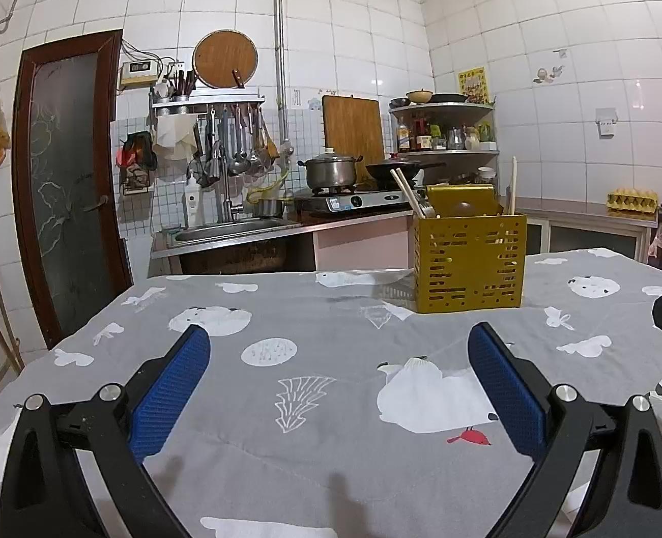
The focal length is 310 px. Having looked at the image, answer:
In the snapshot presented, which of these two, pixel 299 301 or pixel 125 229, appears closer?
pixel 299 301

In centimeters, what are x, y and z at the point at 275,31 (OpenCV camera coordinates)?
(-34.3, -138.9, 145.4)

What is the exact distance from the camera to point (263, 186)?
63.70 inches

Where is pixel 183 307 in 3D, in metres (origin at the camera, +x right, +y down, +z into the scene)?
(-0.231, 0.064, 0.457)

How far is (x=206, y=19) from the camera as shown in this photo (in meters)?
1.238

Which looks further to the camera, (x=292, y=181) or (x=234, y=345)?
(x=292, y=181)

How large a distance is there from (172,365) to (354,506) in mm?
147

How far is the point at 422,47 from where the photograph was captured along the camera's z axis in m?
2.019

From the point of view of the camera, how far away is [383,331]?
371 millimetres

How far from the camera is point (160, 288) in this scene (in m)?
0.529

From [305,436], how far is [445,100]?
7.015 ft

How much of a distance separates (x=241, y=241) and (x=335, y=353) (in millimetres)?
828

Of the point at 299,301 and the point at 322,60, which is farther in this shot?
the point at 322,60

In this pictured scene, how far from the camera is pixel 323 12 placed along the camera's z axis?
156.0 centimetres

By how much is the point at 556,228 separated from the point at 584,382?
4.259 feet

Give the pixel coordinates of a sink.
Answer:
[230,230]

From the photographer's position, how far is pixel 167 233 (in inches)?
50.53

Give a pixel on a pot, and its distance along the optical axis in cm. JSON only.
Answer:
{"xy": [329, 169], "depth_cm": 142.1}

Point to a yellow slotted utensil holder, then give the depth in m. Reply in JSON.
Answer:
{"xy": [470, 263], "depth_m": 0.382}

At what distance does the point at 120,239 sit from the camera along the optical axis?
4.373ft
